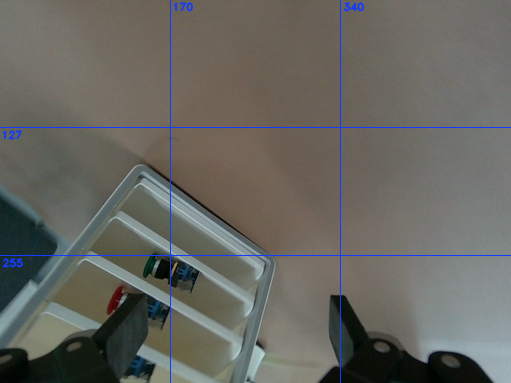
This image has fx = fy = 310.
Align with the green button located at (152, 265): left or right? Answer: left
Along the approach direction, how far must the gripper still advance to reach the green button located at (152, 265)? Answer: 11.2 inches
